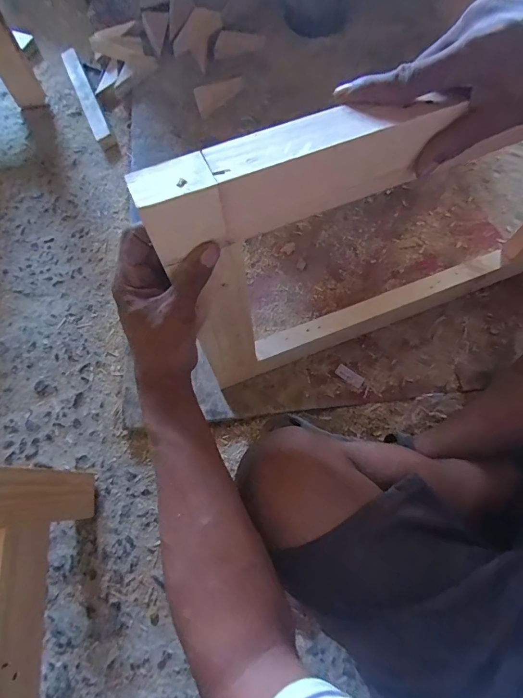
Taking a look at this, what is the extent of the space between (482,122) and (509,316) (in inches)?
19.14

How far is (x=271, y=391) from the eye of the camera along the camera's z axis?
61.7 centimetres

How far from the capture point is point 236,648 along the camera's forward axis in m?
0.26

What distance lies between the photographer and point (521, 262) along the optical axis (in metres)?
0.63

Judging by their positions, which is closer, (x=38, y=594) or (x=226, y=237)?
(x=226, y=237)

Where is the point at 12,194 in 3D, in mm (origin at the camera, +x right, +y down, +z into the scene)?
(-532, -330, 795)

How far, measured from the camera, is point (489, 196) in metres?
0.75

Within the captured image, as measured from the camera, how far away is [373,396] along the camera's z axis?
2.006 ft

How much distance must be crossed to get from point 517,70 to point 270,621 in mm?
426

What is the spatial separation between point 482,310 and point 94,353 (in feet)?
2.29

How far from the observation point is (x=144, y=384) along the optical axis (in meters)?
0.32

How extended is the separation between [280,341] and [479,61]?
0.39m

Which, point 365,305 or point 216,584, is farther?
point 365,305

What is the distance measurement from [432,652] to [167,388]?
0.34 m

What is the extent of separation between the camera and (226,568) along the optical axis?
0.921 ft

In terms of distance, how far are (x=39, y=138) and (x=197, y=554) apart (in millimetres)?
978

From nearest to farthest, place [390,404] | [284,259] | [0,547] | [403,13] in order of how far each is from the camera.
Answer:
1. [0,547]
2. [390,404]
3. [284,259]
4. [403,13]

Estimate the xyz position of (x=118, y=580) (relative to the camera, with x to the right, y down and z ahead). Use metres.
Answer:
(-0.202, 0.325, 0.523)

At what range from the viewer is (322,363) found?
638mm

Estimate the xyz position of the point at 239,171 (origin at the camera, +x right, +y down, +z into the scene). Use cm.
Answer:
(-1.5, -12.1, 25.5)

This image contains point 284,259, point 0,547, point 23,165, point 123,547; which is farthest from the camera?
point 23,165

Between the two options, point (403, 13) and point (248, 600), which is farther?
point (403, 13)

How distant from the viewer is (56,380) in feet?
2.12
